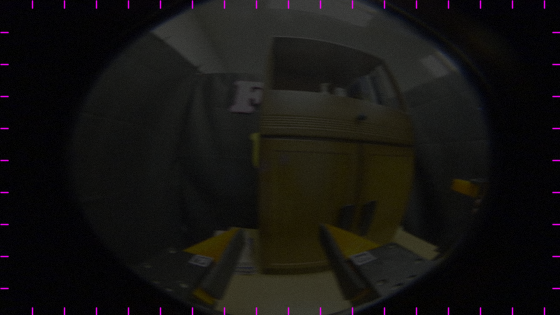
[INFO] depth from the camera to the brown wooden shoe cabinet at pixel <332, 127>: 10.6 inches
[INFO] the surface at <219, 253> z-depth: 2.7 inches
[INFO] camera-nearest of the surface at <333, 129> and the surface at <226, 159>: The surface at <333, 129>
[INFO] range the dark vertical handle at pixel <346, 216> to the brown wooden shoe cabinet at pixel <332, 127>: 8.9 inches
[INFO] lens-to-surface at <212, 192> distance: 25.3 inches
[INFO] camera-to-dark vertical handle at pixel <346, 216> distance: 10.3 inches
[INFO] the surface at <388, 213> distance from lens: 10.8 inches
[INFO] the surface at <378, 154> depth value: 10.8 inches
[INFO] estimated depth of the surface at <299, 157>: 10.5 inches
